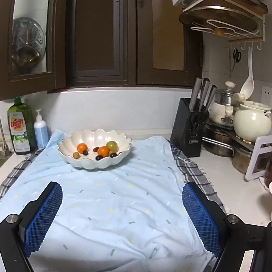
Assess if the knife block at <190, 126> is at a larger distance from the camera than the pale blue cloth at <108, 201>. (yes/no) Yes.
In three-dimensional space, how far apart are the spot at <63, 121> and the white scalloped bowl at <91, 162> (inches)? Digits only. 12.9
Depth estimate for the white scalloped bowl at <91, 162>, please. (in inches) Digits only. 20.4
